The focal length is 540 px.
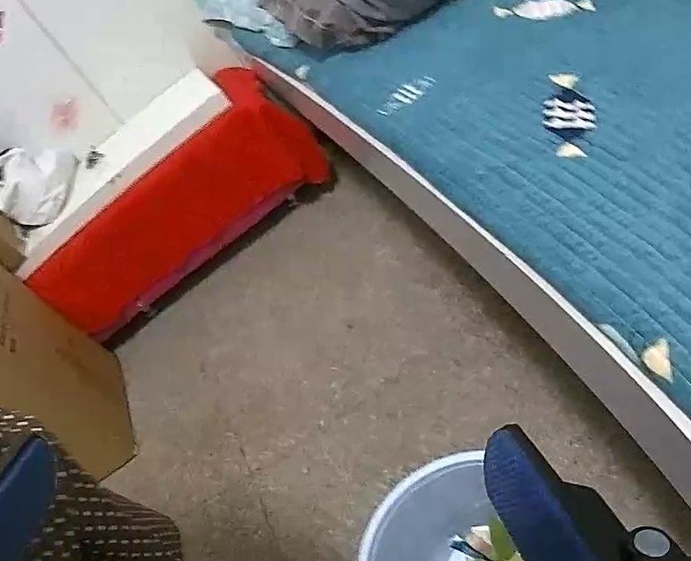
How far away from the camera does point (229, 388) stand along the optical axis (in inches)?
45.63

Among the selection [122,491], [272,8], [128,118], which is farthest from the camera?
[128,118]

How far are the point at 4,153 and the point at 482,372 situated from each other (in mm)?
1352

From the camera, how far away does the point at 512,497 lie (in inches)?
3.94

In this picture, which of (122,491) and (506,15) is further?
(122,491)

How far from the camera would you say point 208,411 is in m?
1.146

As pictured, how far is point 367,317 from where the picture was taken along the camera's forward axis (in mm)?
1120

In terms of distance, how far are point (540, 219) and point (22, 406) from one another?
1017 millimetres

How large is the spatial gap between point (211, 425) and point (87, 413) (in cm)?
28.2

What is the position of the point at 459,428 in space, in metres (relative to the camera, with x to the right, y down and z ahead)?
(0.200, 0.252, 0.885)

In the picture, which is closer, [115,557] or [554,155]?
[115,557]

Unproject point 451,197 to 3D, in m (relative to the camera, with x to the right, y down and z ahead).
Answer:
(0.128, -0.098, 0.630)

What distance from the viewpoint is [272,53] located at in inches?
43.71

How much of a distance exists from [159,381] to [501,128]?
3.342ft

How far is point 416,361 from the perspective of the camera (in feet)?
3.300

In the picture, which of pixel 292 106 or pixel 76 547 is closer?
pixel 76 547

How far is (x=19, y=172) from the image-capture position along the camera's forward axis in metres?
1.167

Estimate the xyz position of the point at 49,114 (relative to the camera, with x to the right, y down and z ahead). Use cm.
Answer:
(-82.0, -47.9, 129.6)

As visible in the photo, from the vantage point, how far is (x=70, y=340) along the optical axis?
1.193m

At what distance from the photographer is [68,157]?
1331mm

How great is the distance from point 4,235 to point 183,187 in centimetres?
48.3

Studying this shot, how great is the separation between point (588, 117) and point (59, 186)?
122.8cm

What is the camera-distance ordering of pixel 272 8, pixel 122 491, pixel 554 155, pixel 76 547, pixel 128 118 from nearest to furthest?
pixel 76 547 < pixel 554 155 < pixel 272 8 < pixel 122 491 < pixel 128 118
